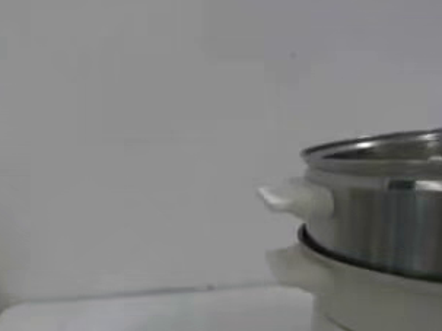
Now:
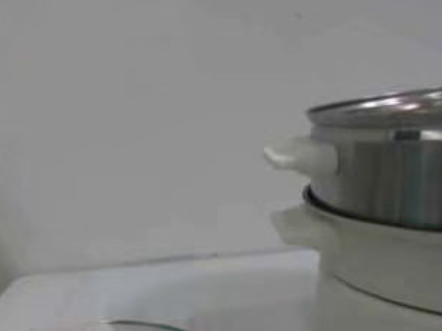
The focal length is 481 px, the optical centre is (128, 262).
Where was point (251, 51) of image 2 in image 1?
[246, 88]
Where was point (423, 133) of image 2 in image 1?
[418, 183]
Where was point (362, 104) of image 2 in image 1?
[357, 144]
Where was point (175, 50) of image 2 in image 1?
[171, 84]
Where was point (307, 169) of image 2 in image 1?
[302, 213]
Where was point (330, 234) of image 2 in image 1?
[325, 277]
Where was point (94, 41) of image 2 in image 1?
[91, 74]
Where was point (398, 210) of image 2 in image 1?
[394, 258]
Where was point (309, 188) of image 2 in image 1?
[305, 230]
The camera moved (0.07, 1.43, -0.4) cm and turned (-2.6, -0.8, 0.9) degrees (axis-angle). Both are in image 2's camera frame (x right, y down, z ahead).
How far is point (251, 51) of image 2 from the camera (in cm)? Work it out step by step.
In image 1: (246, 88)
Lens distortion: small
Corrected for the turn = (246, 88) rotated by (2.6, 0.8, -0.9) degrees = (252, 60)
Shift in y = 60 - 51 = 9 px, too small to triangulate
Depth ≈ 65.2 cm
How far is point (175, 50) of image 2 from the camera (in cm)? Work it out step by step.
In image 1: (171, 84)
Lens distortion: small
Corrected for the turn = (171, 84) rotated by (2.6, 0.8, -0.9) degrees = (176, 58)
Shift in y = 58 - 50 = 8 px, too small to triangulate
Depth ≈ 66.1 cm
